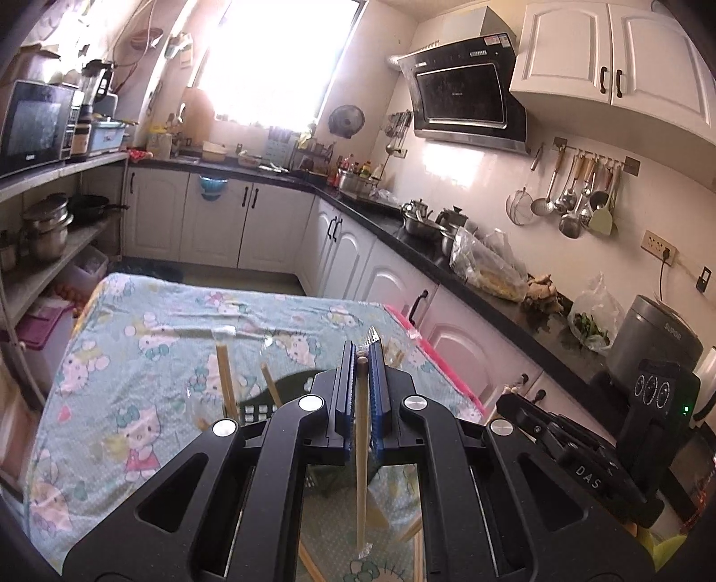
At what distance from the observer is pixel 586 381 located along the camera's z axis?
0.364 meters

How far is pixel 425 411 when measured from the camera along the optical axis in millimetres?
73

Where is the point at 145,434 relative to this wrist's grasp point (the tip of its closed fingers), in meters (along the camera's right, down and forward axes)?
(-0.272, 0.156, 0.106)

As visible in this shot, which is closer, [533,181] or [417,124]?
[533,181]

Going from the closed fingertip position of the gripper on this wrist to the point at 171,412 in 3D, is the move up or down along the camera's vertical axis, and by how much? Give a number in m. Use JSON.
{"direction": "down", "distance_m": 0.140}

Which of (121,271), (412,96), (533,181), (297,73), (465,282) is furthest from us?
(297,73)

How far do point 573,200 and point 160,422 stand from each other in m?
1.373

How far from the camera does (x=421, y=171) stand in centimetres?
169.5

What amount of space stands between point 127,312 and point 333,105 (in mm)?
2178

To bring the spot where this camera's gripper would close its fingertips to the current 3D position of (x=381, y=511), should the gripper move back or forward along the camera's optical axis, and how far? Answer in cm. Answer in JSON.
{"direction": "forward", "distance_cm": 13.4}

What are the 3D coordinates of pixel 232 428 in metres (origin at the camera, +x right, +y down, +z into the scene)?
(-0.035, 0.040, 0.064)

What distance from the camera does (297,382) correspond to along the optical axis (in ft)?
0.831

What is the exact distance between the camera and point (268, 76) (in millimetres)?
1661

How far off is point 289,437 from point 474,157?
1586 mm

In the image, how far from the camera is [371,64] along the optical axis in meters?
1.844

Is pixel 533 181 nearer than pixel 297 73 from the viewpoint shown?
Yes

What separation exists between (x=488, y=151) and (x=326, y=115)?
137.5 centimetres

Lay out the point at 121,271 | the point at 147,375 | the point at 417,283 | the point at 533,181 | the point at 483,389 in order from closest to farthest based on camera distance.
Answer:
the point at 147,375, the point at 483,389, the point at 417,283, the point at 533,181, the point at 121,271

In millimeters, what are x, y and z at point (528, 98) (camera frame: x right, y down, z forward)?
(680, -744, 748)

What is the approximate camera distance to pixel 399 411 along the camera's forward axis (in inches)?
3.06

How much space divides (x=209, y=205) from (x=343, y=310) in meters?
1.246

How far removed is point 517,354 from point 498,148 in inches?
44.00

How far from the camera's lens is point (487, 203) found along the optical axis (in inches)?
48.62

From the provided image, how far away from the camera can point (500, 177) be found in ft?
3.797

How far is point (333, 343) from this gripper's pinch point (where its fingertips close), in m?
0.458

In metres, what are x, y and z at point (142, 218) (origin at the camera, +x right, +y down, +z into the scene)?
(-1.316, -0.414, 1.272)

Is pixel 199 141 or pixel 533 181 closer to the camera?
pixel 533 181
